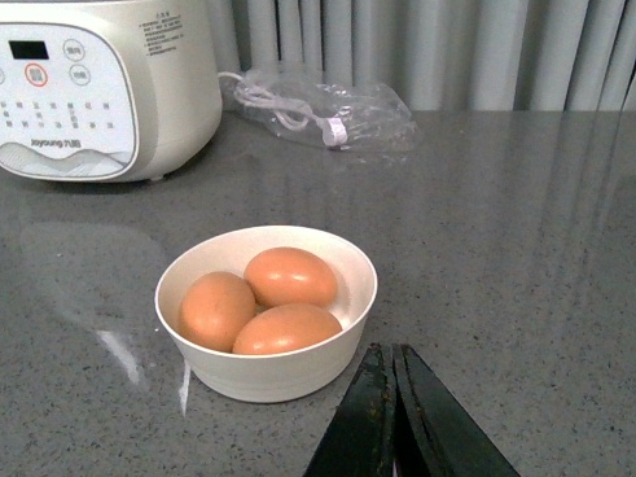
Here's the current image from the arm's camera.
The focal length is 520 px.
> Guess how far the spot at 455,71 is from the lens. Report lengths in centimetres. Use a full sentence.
The spot at 455,71 sits 69.5 centimetres from the camera.
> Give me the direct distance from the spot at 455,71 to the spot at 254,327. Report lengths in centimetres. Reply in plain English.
Straight-line distance, the spot at 455,71 to the spot at 254,327: 56.2 centimetres.
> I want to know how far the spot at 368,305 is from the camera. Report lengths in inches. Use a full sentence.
The depth of the spot at 368,305 is 10.0 inches.
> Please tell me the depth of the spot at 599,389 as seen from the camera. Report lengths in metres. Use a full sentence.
In this image, the depth of the spot at 599,389 is roughly 0.265 metres.
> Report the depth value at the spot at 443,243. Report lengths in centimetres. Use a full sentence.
The camera sees the spot at 443,243 at a depth of 39.6 centimetres.
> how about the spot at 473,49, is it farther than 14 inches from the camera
Yep
